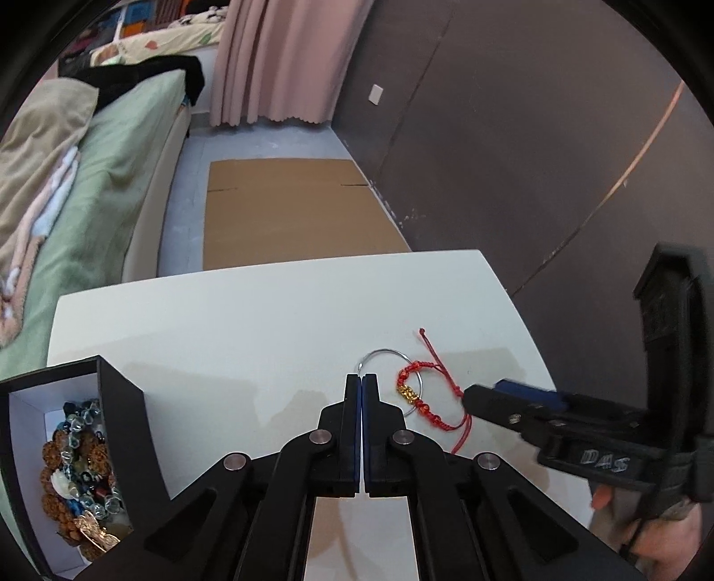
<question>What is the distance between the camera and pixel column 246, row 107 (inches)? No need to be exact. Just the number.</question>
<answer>41</answer>
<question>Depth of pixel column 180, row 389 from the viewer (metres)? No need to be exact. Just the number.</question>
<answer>0.14</answer>
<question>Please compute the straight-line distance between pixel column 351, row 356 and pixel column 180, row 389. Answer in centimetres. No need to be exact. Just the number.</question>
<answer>12</answer>
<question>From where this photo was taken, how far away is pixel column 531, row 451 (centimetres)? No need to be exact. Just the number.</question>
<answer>18</answer>
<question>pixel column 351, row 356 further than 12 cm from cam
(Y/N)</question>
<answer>Y</answer>
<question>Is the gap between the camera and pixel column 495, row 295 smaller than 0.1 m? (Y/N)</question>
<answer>N</answer>
